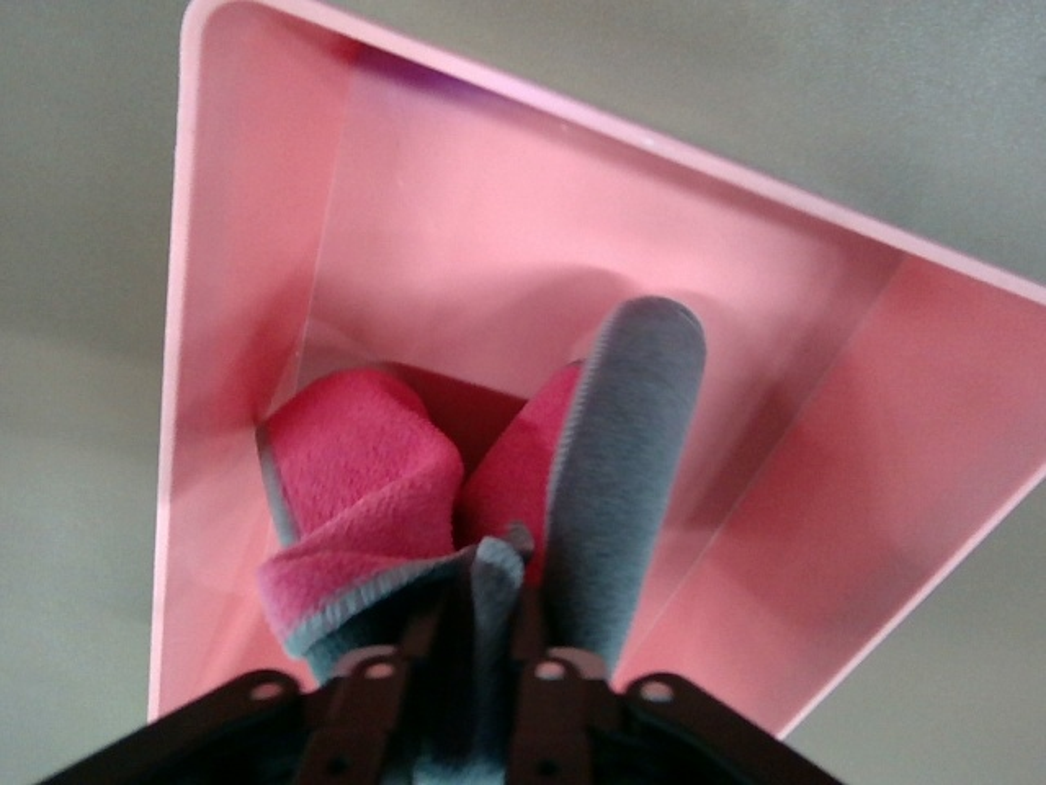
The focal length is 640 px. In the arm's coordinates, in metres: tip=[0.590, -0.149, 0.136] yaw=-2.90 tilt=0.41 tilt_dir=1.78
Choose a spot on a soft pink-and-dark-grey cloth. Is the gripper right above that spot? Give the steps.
Soft pink-and-dark-grey cloth: pixel (491, 509)
Going straight down, the gripper lands at: (485, 625)
Offset right in the picture ≈ -0.001 m
Offset up in the picture ≈ -0.007 m (as if seen from straight overhead; perspective puts the point's pixel above the landing spot)
Picture right, in the arm's axes = (cos(yaw), sin(yaw)) = (cos(-2.90), sin(-2.90)) = (-0.971, -0.239)
Picture up, in the arm's axes = (-sin(yaw), cos(yaw)) = (0.239, -0.971)
Move = offset right · picture right + offset up · picture up = -0.001 · (-0.971, -0.239) + (-0.007) · (0.239, -0.971) = (-0.001, 0.007) m
Target = tip + move = (0.590, -0.149) + (-0.001, 0.007) = (0.589, -0.142) m
Length of the move = √((-0.001)² + 0.007²) = 0.007 m
Lined up (within 0.02 m)? 0.007 < 0.02, so yes
